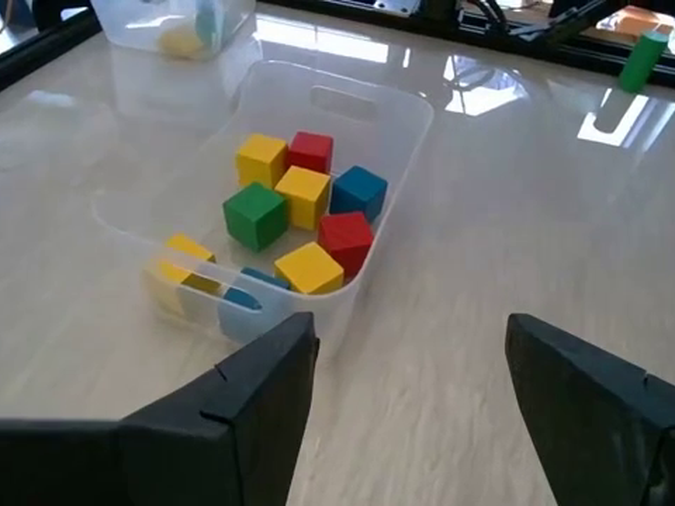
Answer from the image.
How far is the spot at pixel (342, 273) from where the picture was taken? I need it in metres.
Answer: That's 0.263 metres.
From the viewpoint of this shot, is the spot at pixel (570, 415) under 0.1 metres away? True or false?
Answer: True.
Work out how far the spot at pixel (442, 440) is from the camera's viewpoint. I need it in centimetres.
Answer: Roughly 23.5 centimetres from the viewpoint.
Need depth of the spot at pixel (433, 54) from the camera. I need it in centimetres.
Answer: The camera is 55.8 centimetres from the spot at pixel (433, 54).
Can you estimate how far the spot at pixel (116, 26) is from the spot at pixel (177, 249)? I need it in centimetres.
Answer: They're about 36.6 centimetres apart.
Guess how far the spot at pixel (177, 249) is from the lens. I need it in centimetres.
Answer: About 26.5 centimetres from the camera.
